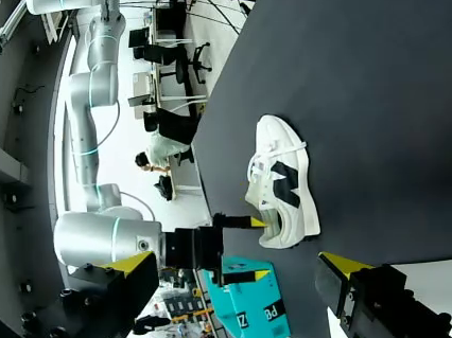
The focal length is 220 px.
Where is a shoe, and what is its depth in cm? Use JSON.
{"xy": [278, 193], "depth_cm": 42.5}
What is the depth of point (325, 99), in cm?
37.1
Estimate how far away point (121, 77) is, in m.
3.665
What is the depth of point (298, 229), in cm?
41.3
